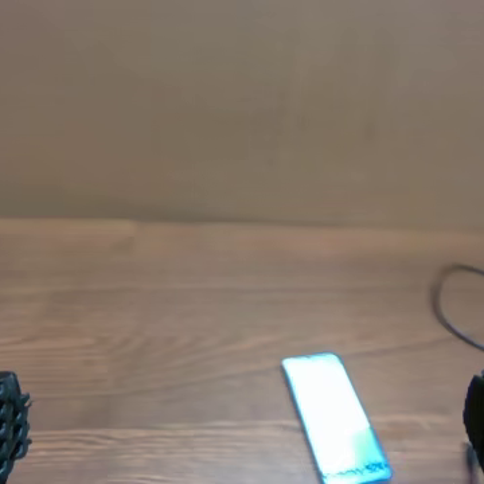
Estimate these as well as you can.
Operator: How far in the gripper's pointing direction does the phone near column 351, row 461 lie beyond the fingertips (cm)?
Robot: around 23.7 cm
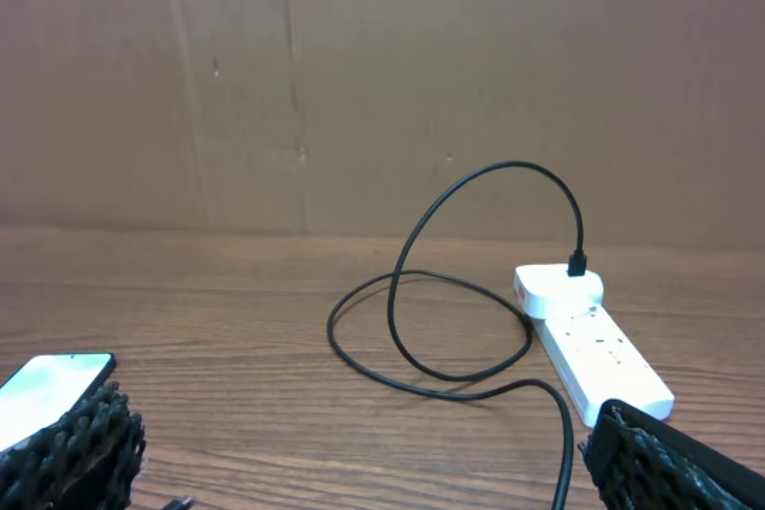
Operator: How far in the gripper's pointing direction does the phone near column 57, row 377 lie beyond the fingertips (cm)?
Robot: around 22.1 cm
